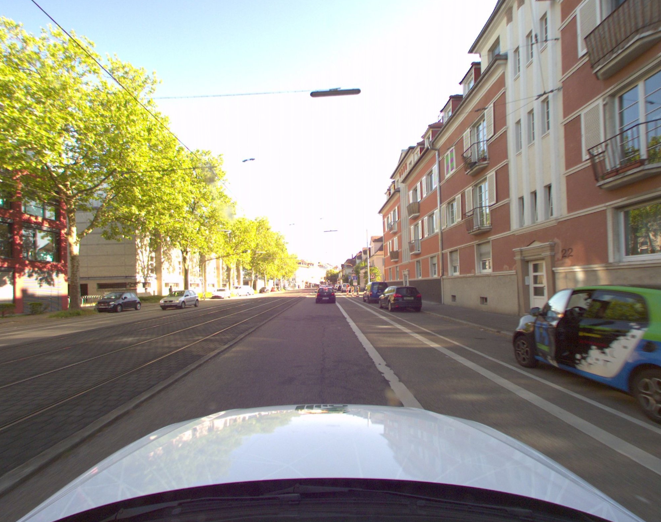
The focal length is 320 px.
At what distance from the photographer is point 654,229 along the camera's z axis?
29.3 ft

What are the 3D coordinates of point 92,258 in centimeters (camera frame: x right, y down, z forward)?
(-2616, -27, 3428)

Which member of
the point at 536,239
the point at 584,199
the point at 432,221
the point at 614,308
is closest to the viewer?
the point at 614,308

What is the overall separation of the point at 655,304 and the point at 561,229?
8626 millimetres

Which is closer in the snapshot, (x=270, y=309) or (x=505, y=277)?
(x=505, y=277)

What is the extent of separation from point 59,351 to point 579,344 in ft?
33.4

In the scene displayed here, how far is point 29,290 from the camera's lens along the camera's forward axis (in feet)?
70.5

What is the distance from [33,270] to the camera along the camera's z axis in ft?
72.1

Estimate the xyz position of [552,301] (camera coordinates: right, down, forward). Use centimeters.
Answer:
(363, 67, 543)

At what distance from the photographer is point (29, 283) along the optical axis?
849 inches

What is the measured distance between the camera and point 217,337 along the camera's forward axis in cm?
883

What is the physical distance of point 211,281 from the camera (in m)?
58.0

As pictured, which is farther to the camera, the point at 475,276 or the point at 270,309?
the point at 270,309

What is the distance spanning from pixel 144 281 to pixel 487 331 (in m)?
36.6

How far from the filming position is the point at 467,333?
10.2m

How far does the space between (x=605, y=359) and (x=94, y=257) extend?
4210cm

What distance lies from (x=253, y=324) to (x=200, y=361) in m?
5.89

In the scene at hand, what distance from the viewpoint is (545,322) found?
17.3 ft

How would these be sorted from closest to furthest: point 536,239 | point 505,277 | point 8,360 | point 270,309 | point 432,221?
point 8,360
point 536,239
point 505,277
point 270,309
point 432,221

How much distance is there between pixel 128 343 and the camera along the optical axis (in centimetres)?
804

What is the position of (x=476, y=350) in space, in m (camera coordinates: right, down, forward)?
(3.36, 2.06, 7.51)

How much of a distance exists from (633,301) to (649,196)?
19.8 feet

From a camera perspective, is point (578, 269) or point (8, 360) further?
point (578, 269)
